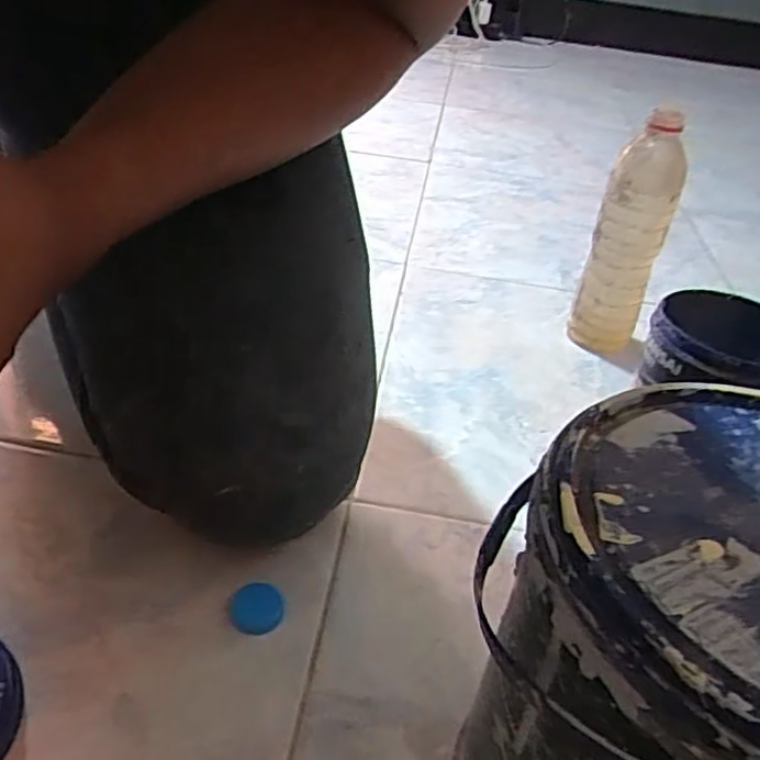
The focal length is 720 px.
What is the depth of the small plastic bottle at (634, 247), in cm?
66.4
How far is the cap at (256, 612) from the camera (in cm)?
41.9
